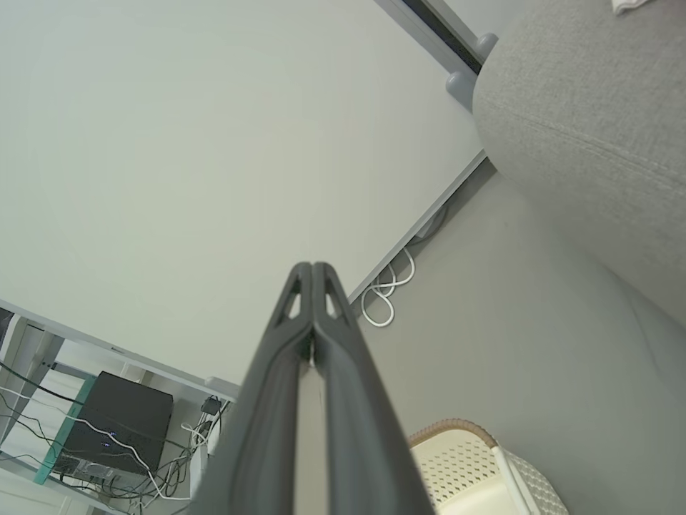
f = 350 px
Point (234, 301) has a depth from the camera of 0.841 metres.
In camera coordinates, point (254, 120) has a depth of 0.636 metres.
The direct distance between point (90, 212) and point (234, 301) works out to 0.363 metres.
